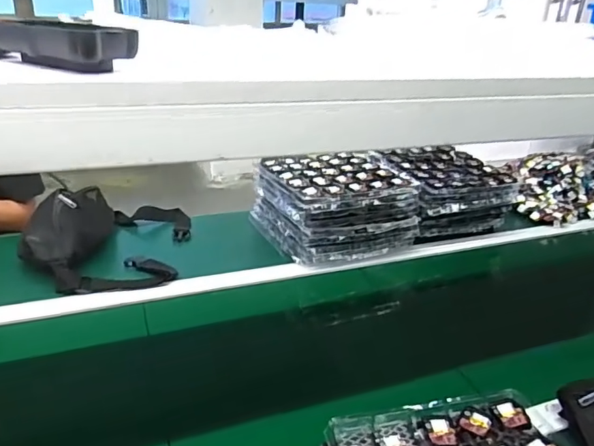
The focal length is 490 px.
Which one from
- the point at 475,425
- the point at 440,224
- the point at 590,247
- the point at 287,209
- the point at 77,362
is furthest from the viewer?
the point at 590,247

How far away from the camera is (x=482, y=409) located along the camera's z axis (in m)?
0.599

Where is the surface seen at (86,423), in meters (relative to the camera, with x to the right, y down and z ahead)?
(-0.344, 0.328, 0.795)

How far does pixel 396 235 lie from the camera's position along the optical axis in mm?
1010

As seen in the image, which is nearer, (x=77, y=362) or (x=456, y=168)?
(x=77, y=362)

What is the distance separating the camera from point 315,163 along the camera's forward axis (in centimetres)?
110.3

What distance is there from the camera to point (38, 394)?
0.789 meters

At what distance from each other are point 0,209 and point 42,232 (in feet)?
1.335

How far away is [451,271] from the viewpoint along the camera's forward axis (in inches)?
44.75

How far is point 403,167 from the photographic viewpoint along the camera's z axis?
43.82 inches

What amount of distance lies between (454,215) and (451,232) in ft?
0.151

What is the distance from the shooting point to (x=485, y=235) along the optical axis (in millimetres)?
1149

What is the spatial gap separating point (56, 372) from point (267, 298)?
15.20 inches

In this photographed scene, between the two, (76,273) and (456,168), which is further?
(456,168)

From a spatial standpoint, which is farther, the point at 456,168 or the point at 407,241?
the point at 456,168

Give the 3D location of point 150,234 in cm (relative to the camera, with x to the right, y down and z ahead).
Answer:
(-33.3, 2.8, 111.1)

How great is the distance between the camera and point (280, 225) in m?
0.991

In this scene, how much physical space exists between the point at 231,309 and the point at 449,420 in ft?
1.514

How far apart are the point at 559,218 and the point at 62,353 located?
1.114m

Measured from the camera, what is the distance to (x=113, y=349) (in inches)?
32.79

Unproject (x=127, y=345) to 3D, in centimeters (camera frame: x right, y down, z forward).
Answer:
(-29.1, 21.0, 83.7)

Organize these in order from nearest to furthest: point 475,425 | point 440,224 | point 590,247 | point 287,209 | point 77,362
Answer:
point 475,425 → point 77,362 → point 287,209 → point 440,224 → point 590,247

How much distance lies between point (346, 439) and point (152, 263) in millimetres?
518
